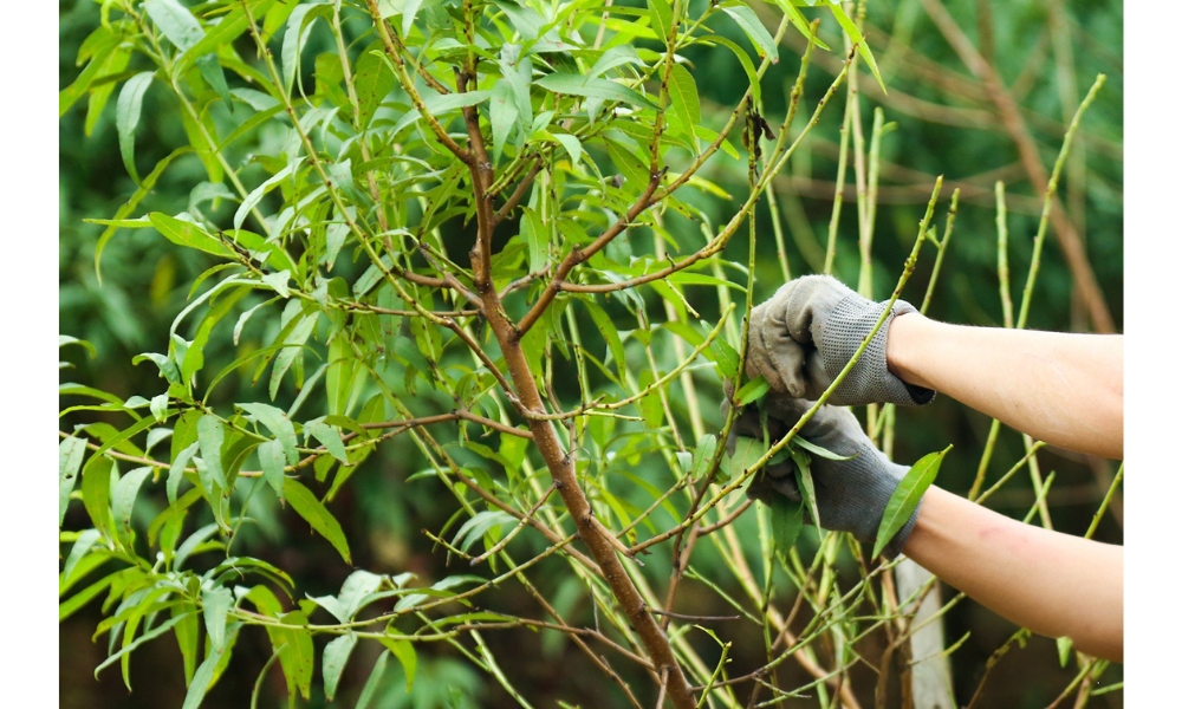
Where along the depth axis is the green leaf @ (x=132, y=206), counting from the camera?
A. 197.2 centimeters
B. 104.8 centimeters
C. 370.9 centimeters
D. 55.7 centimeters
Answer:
B
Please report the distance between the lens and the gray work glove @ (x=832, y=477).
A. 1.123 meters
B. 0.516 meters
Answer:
A
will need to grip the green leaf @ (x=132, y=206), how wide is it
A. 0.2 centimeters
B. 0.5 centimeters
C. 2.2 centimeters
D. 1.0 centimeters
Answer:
C
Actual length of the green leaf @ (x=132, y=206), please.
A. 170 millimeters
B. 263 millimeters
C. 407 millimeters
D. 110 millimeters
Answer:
D
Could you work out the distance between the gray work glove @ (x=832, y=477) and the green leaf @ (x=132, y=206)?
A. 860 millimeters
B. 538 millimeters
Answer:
B
